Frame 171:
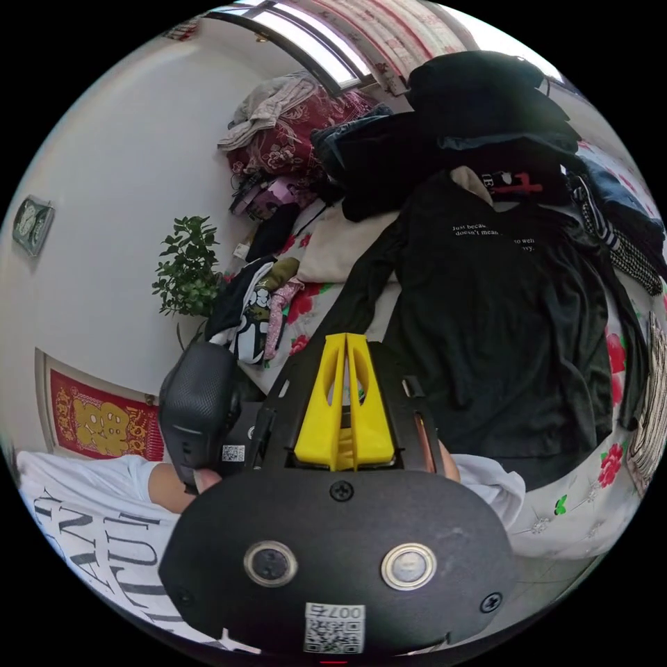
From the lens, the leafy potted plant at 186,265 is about 69 centimetres away.
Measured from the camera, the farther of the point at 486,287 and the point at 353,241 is the point at 353,241.
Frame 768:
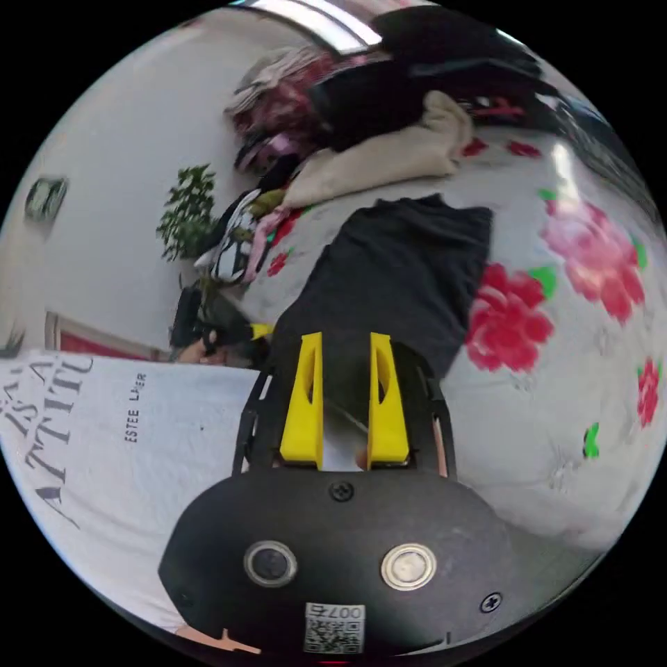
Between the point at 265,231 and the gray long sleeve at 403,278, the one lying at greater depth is the point at 265,231.
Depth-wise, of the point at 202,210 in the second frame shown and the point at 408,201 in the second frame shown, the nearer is the point at 408,201 in the second frame shown.
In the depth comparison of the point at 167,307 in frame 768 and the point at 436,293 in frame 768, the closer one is the point at 436,293 in frame 768.
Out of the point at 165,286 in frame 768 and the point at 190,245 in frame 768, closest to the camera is the point at 190,245 in frame 768.
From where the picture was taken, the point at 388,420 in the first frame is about 7 centimetres away.
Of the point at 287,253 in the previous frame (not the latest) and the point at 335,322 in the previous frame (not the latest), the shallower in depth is the point at 335,322 in the previous frame (not the latest).
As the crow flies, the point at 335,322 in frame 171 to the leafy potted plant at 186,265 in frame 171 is 75 centimetres.
